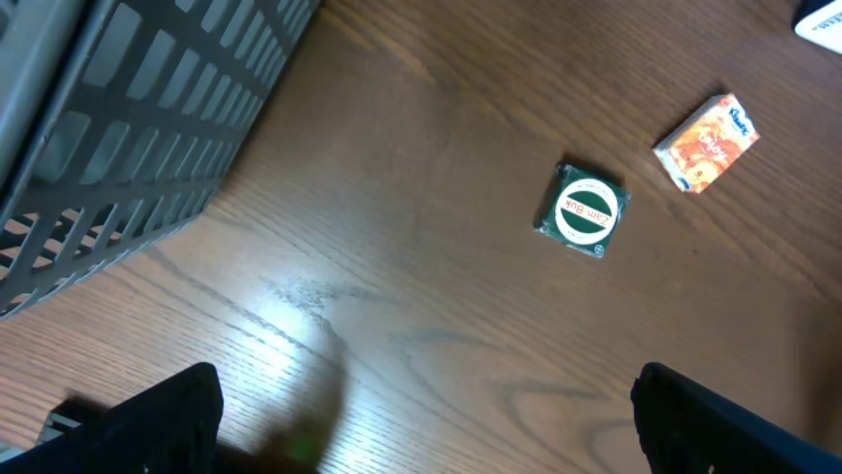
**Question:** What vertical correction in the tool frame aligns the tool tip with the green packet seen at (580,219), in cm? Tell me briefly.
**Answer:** Move 7.3 cm down.

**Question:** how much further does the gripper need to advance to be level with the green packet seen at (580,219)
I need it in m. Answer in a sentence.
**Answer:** For the fingertips to be even with the green packet seen at (580,219), the arm must advance 0.263 m.

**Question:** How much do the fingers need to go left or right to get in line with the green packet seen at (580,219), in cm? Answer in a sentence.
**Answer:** The sideways correction needed to align the end effector with the green packet seen at (580,219) is 13.3 cm to the right.

